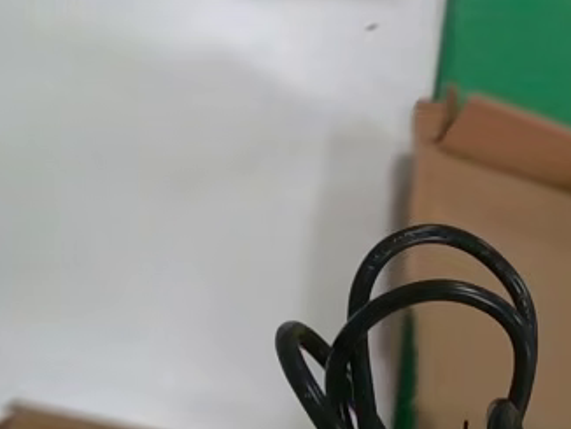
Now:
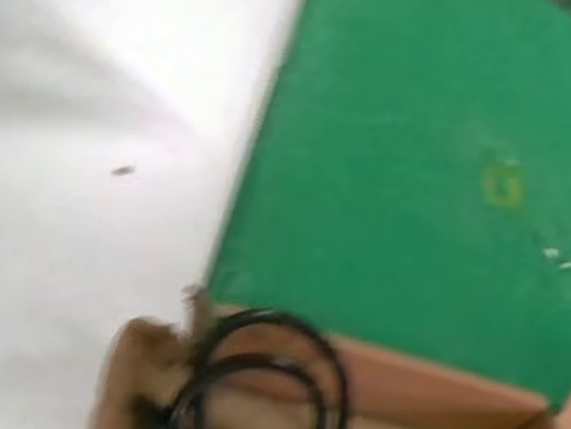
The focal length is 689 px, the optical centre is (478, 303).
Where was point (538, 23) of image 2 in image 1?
out of view
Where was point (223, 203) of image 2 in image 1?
[434, 50]
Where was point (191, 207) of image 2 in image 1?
[416, 51]
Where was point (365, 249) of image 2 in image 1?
[530, 81]
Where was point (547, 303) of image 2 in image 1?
out of view
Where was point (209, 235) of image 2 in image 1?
[430, 69]
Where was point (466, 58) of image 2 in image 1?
out of view
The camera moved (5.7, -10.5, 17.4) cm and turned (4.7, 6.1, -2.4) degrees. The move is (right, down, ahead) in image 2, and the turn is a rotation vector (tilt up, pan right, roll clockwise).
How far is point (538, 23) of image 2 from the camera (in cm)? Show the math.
Match in image 1: out of view, so can't triangulate
Depth ≈ 67.0 cm
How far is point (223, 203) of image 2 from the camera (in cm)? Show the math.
Match in image 1: (434, 50)
Lens distortion: small
Corrected for the turn = (434, 50) rotated by (-4.7, -6.1, 2.4) degrees = (371, 107)
Disparity in x = 371 - 223 = 148 px
Pixels from centre = 371 - 478 = -107 px
Depth = (focal length * move right - pixels from centre * move ahead) / disparity = (689 * 5.7 - (-107) * 17.4) / 148 = (3927.3 - (-1861.8)) / 148 = 5789.1 / 148 = 39.1 cm
